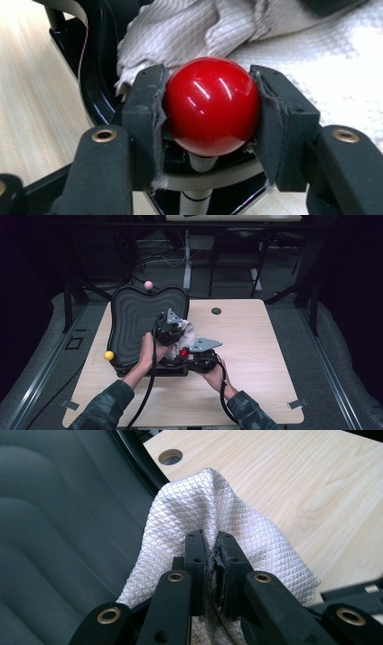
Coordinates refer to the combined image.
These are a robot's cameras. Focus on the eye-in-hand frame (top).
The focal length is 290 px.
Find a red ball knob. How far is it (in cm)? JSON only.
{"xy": [213, 107], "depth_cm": 7.4}
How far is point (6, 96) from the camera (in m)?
0.269
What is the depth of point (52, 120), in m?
0.252
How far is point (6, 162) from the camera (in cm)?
22.3
